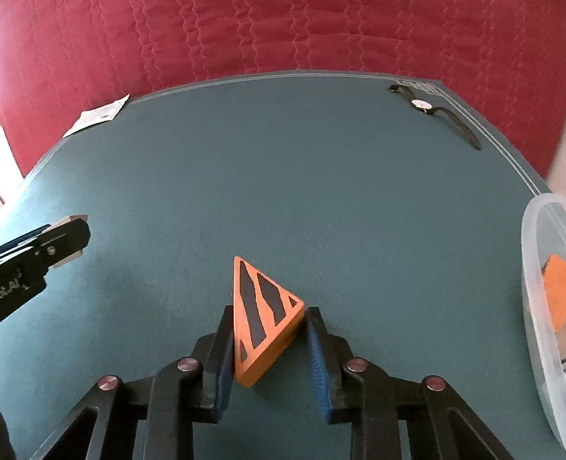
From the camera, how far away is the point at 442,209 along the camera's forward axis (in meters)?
0.179

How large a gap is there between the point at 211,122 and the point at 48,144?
0.619 m

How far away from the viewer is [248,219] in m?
0.183

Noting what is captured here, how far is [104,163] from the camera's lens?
27.6cm

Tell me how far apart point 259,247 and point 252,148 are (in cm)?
12.3

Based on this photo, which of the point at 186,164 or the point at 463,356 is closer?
the point at 463,356

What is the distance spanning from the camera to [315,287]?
14.4 centimetres

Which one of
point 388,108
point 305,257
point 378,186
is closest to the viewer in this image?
point 305,257

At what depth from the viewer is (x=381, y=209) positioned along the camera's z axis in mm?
182

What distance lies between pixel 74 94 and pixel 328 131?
1.998ft

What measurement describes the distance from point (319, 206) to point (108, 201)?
0.195 m

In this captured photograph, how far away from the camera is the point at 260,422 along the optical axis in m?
0.098

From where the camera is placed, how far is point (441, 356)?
109 mm

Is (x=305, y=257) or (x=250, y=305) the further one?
(x=305, y=257)

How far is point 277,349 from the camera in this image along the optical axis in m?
0.103

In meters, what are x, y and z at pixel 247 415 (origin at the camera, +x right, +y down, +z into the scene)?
(-0.015, 0.084, 0.100)

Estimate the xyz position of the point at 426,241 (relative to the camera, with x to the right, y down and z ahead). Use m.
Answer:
(0.096, 0.006, 0.160)

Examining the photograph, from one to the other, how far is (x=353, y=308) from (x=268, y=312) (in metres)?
0.053

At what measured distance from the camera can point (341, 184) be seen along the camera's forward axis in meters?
0.203

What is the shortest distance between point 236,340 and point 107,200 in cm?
20.8

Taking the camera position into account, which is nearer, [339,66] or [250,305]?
[250,305]

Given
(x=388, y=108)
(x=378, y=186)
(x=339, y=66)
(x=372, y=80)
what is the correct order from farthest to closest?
(x=339, y=66) > (x=372, y=80) > (x=388, y=108) > (x=378, y=186)

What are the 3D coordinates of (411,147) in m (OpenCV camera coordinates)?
(0.130, -0.084, 0.239)
